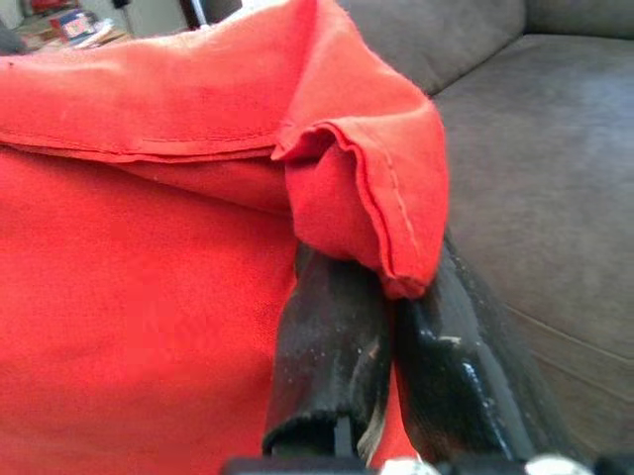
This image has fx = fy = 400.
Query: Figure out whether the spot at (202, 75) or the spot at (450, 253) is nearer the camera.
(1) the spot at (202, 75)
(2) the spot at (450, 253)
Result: 2
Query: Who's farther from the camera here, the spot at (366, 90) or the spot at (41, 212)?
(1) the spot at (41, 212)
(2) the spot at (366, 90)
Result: 1
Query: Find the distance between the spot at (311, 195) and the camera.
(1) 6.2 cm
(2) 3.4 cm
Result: 1
